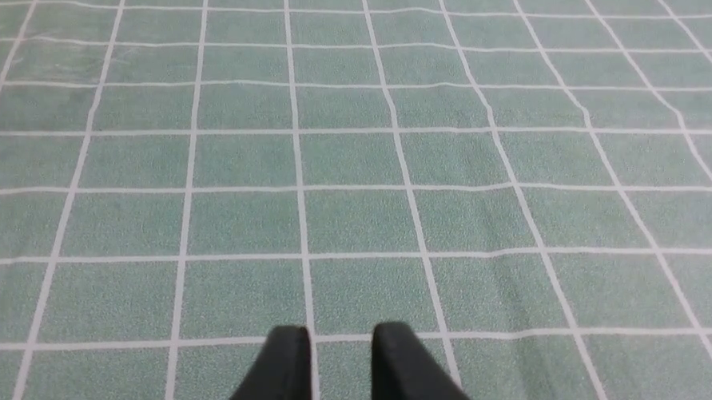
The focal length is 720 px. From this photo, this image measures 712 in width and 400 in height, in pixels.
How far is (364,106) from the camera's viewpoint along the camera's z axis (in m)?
0.364

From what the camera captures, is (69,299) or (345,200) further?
(345,200)

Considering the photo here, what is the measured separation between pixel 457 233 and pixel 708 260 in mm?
101

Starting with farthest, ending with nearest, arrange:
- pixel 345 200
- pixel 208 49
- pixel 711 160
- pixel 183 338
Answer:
pixel 208 49 > pixel 711 160 > pixel 345 200 > pixel 183 338

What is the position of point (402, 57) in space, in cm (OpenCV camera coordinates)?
(2.5, -7.9, 40.0)

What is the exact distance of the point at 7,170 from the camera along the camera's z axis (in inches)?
12.11

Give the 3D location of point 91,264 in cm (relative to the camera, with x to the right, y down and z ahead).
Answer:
(-10.1, 2.5, 27.3)

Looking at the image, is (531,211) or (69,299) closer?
(69,299)

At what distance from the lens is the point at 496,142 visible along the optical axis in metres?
0.351

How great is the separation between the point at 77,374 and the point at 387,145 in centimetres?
17.1

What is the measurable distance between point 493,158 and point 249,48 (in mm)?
149

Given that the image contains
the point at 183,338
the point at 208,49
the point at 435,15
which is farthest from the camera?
the point at 435,15

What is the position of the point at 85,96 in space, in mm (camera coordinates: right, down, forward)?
(-134, -52, 352)

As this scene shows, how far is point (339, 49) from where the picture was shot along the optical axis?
0.403 m

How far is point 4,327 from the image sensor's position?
249mm

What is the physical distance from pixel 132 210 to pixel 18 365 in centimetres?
8.0

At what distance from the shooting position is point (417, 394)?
3.59 inches

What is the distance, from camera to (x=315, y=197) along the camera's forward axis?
0.311m

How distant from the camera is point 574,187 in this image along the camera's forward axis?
13.03 inches

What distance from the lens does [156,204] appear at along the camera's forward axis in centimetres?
29.9

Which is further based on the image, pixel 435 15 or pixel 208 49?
pixel 435 15

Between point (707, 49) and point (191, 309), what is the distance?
33.4 cm

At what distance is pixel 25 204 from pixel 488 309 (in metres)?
0.191
